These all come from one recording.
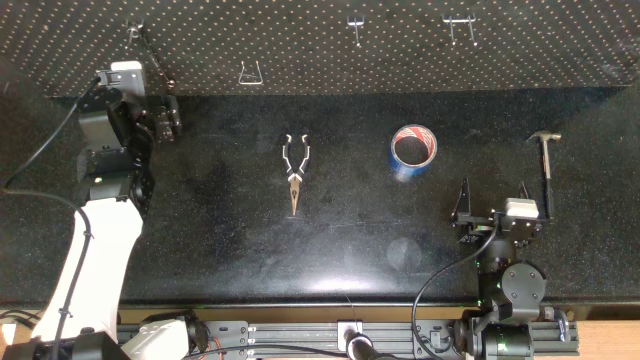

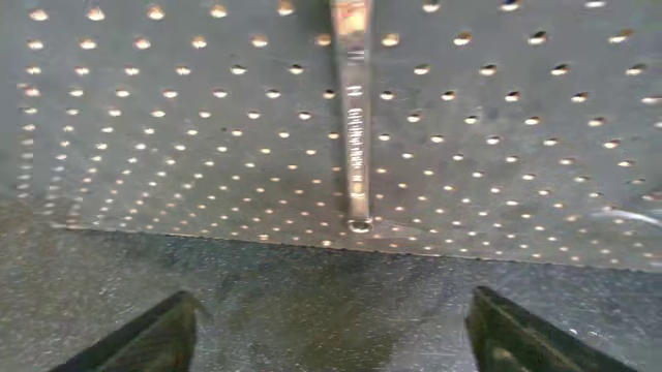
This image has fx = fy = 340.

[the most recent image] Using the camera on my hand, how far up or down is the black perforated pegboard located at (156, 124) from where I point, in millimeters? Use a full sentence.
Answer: The vertical component of the black perforated pegboard located at (156, 124)'s offset from the gripper axis, in the wrist image, is 24mm up.
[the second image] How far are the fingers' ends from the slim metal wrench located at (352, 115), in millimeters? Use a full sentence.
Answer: From the end effector fingertips to the slim metal wrench located at (352, 115) it is 94mm.
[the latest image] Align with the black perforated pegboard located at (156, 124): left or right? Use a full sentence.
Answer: Relative to my fingers, the black perforated pegboard located at (156, 124) is on my left.
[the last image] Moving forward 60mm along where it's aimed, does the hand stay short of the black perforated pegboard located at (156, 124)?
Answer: Yes
